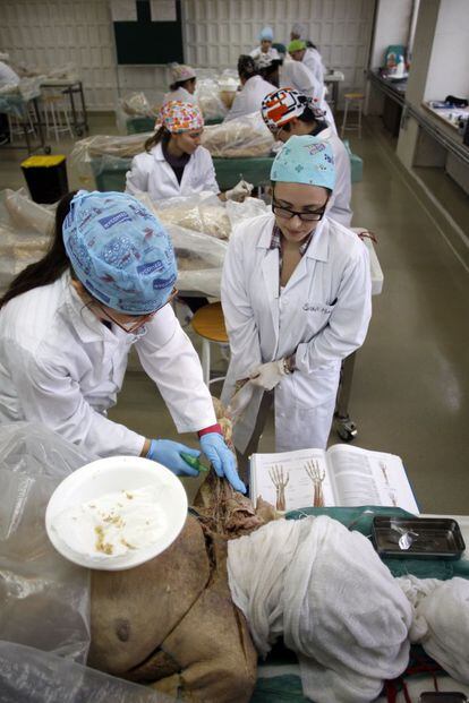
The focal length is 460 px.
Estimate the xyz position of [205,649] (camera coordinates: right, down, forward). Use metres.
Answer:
(-0.05, 0.53, 0.83)

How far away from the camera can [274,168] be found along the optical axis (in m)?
1.58

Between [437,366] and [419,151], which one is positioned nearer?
[437,366]

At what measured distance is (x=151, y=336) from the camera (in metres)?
1.52

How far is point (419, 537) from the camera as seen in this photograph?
3.69ft

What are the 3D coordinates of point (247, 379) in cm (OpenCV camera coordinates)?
(6, 12, 200)

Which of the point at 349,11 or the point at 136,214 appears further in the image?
the point at 349,11

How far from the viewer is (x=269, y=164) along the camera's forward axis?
13.4ft

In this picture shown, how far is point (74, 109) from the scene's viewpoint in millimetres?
7949

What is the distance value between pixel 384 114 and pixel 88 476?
904cm

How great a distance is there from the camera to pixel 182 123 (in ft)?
9.40

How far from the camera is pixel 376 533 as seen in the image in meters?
1.12

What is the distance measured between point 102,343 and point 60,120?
8.69 meters

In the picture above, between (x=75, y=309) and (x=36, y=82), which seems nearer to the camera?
(x=75, y=309)

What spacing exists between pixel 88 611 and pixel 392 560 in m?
0.70

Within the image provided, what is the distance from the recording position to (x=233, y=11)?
26.8 feet

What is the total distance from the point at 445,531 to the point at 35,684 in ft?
3.07

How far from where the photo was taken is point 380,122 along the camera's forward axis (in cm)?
840

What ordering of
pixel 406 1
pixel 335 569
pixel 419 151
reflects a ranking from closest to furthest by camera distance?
pixel 335 569, pixel 419 151, pixel 406 1

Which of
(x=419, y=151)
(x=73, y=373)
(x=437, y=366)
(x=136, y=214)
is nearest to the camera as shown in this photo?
(x=136, y=214)

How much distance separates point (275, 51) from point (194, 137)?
467 cm

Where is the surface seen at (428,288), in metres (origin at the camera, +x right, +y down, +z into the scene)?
(1.63, -0.53, 3.90)

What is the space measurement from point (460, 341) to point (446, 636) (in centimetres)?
281
